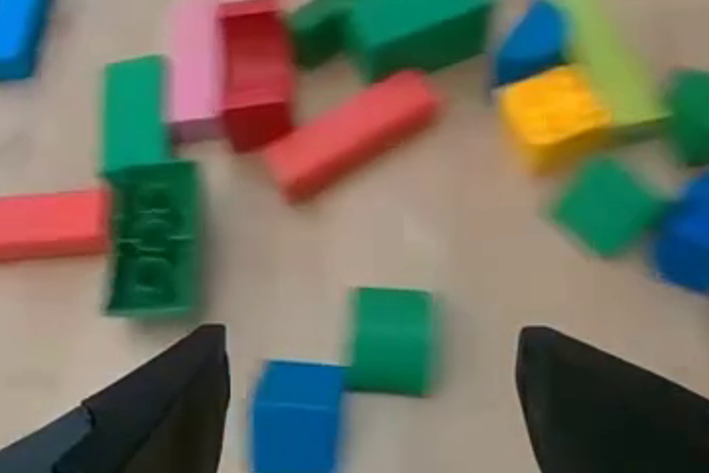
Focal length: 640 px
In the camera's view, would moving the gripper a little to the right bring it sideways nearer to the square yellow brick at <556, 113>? yes
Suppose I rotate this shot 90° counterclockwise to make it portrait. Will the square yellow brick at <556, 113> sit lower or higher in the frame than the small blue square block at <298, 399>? higher
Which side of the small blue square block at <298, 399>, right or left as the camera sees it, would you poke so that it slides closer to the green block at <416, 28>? left
